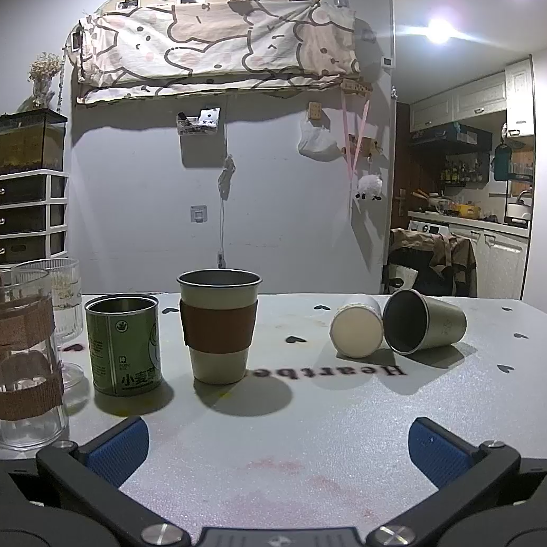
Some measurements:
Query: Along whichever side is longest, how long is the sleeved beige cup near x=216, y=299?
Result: close to 5 in
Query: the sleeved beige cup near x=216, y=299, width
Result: Probably around 3 in.
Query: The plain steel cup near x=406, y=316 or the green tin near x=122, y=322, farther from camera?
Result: It's the plain steel cup.
